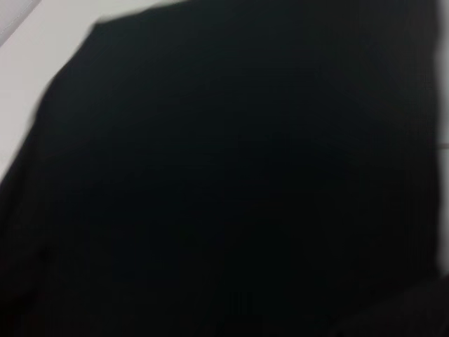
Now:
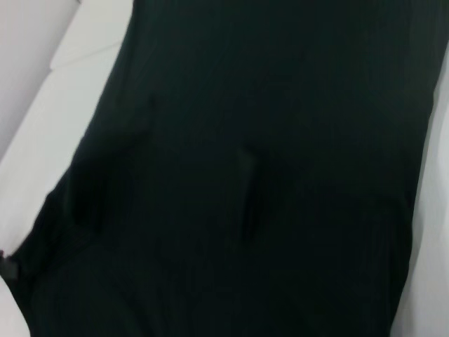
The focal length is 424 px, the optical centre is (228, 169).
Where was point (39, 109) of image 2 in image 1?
out of view
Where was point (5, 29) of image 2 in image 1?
out of view
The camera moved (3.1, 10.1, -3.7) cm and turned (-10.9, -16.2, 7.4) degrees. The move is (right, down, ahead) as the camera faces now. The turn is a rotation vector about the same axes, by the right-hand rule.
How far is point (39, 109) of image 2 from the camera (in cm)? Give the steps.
In image 1: out of view, so can't triangulate
Depth ~ 76.6 cm
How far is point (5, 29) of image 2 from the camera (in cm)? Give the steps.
In image 1: out of view, so can't triangulate
Depth ~ 83.0 cm
